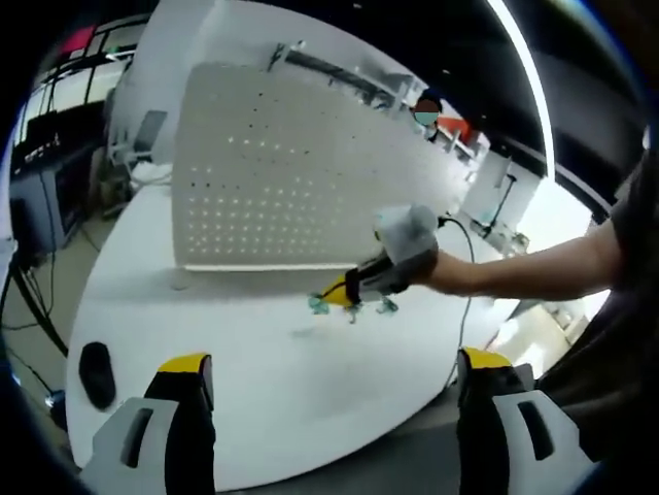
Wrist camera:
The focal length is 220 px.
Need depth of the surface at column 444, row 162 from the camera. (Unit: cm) About 49.6 centimeters from the camera.
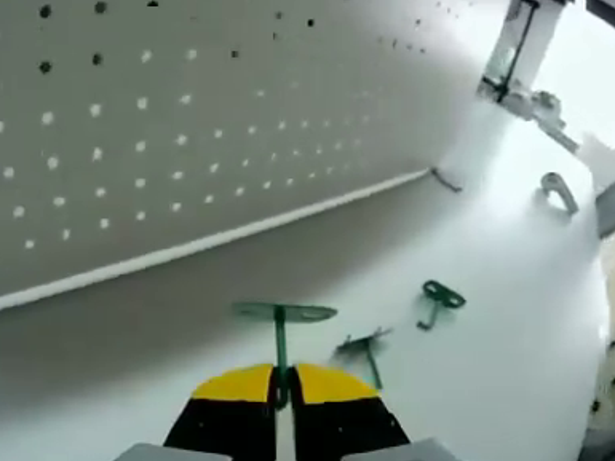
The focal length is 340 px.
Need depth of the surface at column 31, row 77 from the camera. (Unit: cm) About 10.1 centimeters from the camera.
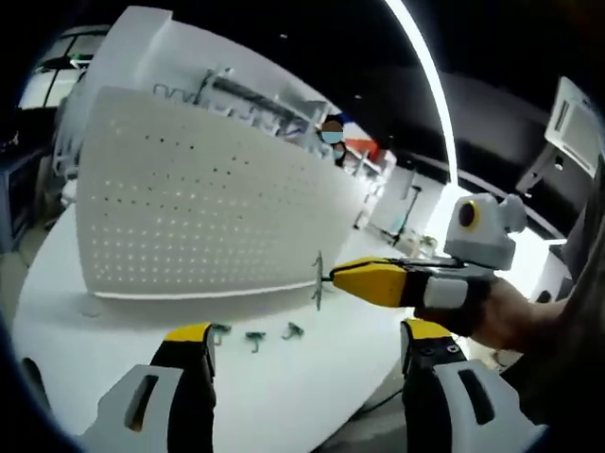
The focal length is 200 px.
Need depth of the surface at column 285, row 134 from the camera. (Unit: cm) About 291.8 centimeters from the camera.
